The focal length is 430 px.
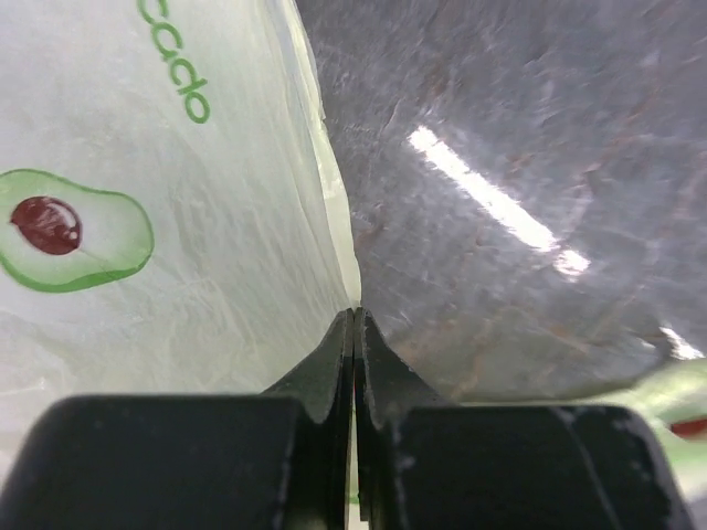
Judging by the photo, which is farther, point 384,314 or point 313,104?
point 384,314

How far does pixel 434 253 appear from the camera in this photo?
16.9 cm

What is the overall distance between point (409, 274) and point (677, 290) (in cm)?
11.3

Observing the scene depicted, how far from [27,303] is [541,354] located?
0.205 meters

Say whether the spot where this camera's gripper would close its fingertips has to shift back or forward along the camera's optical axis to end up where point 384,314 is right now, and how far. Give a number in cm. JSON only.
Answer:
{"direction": "forward", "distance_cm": 2.5}

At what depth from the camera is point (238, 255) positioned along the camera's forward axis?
162 millimetres

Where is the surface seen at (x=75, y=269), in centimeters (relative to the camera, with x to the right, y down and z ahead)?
(-10.5, 0.1, 15.9)

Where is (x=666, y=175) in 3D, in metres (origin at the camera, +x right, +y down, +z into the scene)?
(0.118, -0.035, 0.165)

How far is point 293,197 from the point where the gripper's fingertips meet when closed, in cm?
5.0

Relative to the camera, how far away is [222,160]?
15.2 centimetres

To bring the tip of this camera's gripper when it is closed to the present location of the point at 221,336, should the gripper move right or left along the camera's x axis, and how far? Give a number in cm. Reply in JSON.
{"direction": "left", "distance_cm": 5.3}

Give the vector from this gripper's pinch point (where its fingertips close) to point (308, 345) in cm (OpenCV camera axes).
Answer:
(-1.9, 1.3, 2.3)

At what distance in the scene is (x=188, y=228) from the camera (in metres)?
0.158

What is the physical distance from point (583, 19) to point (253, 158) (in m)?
0.125

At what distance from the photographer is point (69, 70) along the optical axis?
0.141 meters

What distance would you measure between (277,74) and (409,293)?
9.3 cm

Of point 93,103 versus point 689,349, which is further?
point 689,349

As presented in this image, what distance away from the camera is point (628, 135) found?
0.527 feet

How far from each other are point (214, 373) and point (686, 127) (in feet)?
0.676

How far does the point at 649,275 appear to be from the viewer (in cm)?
17.6

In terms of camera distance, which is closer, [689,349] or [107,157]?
[107,157]

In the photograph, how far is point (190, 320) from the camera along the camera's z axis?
0.552ft

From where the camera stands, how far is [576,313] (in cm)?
17.8

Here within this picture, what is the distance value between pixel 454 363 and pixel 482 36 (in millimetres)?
125

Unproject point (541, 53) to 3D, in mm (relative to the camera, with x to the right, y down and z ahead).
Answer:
(64, -75, 152)
